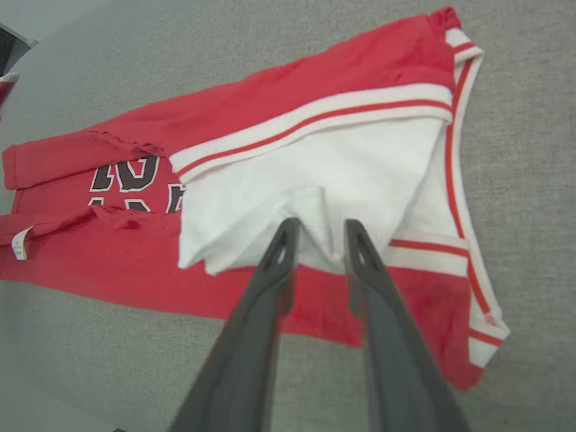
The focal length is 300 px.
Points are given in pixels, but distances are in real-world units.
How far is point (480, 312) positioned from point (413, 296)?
0.029 meters

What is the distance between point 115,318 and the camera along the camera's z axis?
0.780 ft

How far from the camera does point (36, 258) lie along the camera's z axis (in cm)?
28.5

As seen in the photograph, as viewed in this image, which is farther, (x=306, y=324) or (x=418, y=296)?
(x=306, y=324)

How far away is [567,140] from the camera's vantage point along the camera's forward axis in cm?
12.0

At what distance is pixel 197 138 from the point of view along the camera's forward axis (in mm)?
186

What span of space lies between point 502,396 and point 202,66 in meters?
0.287

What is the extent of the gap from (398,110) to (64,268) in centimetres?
28.1

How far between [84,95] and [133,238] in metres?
0.205

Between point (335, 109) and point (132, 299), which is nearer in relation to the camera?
point (335, 109)

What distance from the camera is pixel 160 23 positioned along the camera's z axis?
1.009 ft

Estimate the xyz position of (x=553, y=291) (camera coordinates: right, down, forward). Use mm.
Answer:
(112, 32, 114)

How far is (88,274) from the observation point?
9.70 inches

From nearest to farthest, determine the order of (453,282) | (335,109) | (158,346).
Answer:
(453,282), (335,109), (158,346)

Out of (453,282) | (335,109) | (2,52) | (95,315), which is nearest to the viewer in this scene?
(453,282)

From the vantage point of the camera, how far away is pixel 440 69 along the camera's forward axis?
0.434ft

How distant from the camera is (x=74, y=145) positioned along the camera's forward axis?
0.279 meters

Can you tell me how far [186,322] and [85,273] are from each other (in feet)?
0.344

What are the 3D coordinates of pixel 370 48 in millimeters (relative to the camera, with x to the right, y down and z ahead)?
(42, -87, 150)

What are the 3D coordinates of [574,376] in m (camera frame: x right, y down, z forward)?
(0.116, 0.066, 0.106)

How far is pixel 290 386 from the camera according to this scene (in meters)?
0.164

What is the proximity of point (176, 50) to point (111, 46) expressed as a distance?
0.127m

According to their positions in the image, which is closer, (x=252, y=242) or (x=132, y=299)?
(x=252, y=242)
